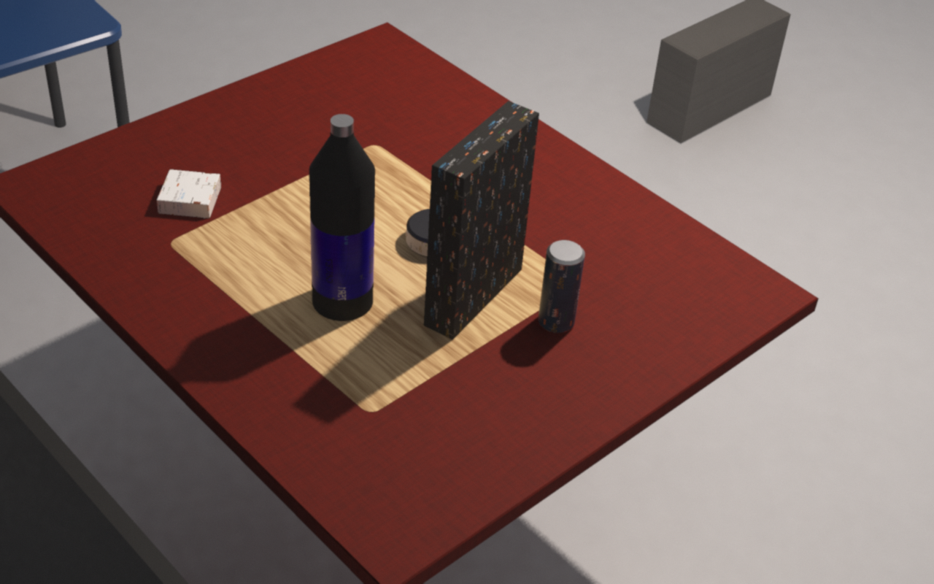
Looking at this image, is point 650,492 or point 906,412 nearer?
point 650,492

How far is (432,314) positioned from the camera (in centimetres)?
186.8

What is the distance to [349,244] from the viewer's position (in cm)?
179.9

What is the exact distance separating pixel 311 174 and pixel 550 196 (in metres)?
0.515

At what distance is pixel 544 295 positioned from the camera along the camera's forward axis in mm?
1863

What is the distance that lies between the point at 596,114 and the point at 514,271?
5.321ft

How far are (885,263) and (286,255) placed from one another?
5.490 ft

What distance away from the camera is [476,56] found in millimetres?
3695

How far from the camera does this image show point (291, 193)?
2.106m

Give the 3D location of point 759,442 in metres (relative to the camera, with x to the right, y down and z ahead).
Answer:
(0.584, 0.301, 2.653)

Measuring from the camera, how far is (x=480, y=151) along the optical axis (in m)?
1.736

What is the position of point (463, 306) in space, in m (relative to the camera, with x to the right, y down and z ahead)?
(-0.005, 0.021, 1.858)

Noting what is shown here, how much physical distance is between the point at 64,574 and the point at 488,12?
252.9cm

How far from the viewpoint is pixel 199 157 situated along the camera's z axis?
2165 millimetres

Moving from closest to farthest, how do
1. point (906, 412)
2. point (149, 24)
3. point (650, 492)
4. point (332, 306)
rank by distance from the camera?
point (332, 306) < point (650, 492) < point (906, 412) < point (149, 24)

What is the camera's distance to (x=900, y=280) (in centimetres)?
306.3

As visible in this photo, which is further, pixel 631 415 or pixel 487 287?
pixel 487 287
